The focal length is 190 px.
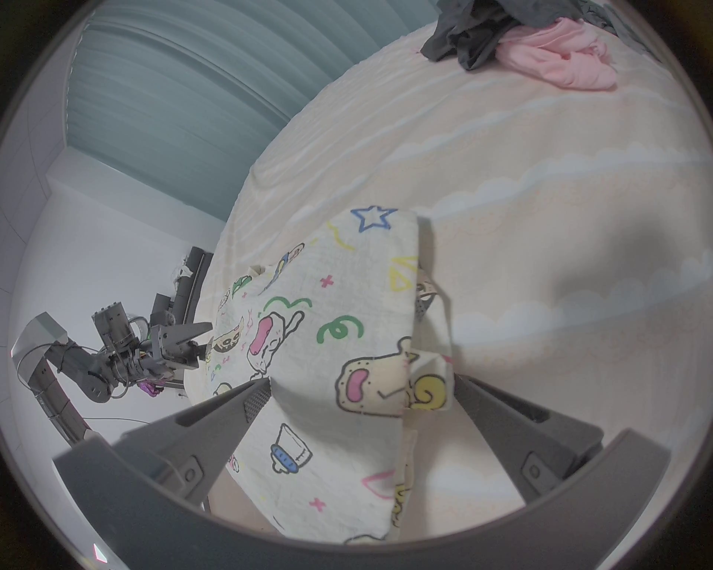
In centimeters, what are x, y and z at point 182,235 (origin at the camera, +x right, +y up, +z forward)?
(-199.0, 56.3, 167.6)

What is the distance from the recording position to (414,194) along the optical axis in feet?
0.430

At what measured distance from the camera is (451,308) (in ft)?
0.305

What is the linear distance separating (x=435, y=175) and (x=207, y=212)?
270.4 centimetres

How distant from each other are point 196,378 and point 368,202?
642 mm

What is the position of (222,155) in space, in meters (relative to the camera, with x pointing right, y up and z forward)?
(-1.167, 1.134, 1.258)

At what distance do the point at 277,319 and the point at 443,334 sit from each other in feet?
0.301

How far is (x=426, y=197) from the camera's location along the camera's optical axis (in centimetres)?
12.3

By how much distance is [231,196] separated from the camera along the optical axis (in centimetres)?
172.1

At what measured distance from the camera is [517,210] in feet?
0.267

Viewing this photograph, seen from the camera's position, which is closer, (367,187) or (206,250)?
(367,187)

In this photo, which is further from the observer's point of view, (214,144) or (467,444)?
(214,144)

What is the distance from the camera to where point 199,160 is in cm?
124.1

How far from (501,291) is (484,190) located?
0.211ft

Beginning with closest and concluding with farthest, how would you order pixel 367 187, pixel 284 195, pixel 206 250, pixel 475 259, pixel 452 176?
pixel 475 259 → pixel 452 176 → pixel 367 187 → pixel 284 195 → pixel 206 250

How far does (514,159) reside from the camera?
8.6 cm

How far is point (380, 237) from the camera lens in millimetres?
105

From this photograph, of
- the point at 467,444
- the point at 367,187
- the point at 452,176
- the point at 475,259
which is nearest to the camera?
the point at 467,444

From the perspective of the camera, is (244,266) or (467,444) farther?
(244,266)

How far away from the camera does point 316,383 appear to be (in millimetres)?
85

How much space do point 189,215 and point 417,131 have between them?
2.658 meters

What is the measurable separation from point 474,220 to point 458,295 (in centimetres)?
4.6

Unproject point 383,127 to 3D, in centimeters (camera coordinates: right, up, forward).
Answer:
(3.3, 19.4, 19.3)
